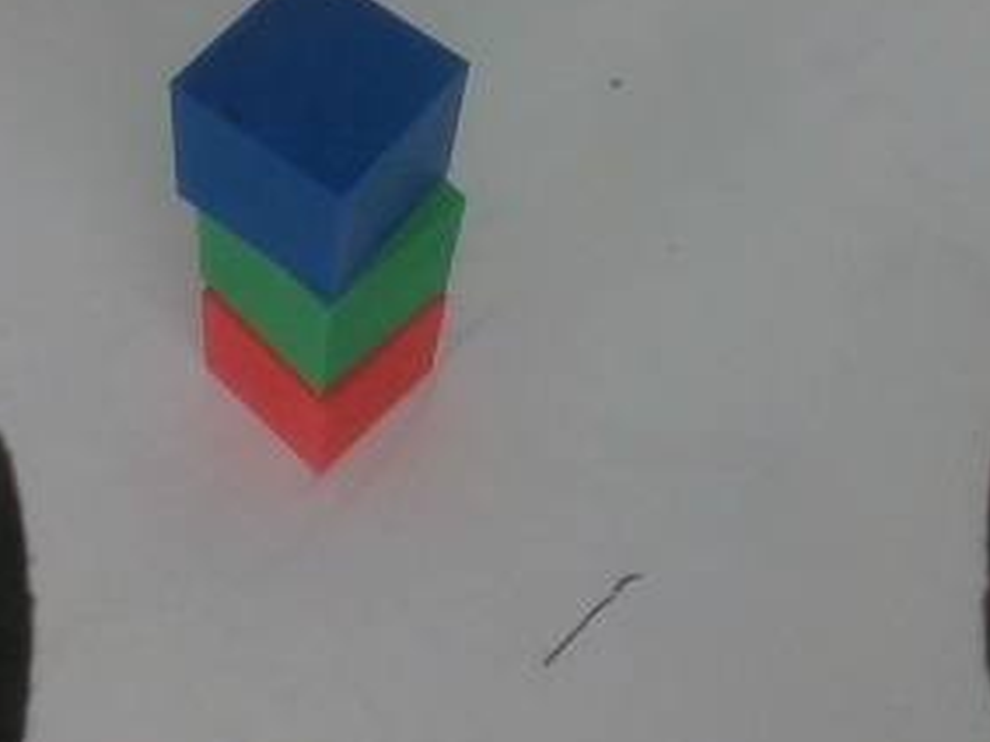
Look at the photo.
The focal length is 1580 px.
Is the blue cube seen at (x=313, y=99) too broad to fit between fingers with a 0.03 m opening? Yes
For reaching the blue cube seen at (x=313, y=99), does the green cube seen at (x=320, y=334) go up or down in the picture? Up
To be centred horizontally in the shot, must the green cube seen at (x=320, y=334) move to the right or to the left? Right
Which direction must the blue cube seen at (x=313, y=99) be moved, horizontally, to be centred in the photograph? Right
